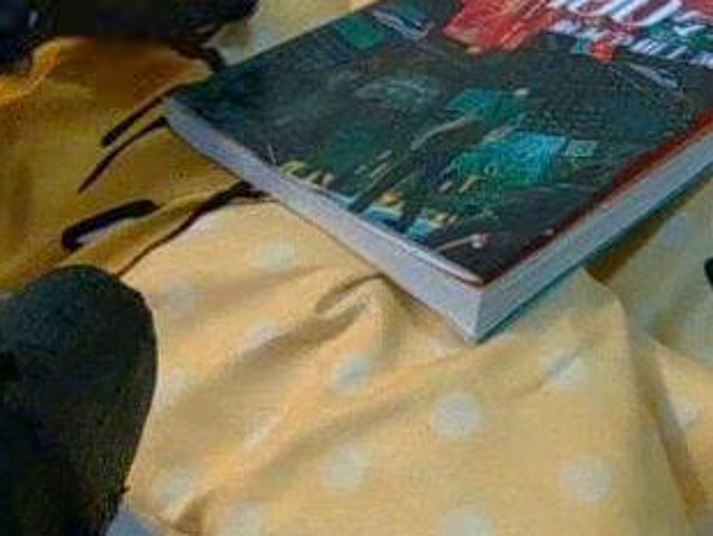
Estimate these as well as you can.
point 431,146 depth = 26 centimetres
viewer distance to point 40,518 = 7 centimetres
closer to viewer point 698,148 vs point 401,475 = point 401,475
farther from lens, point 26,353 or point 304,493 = point 304,493
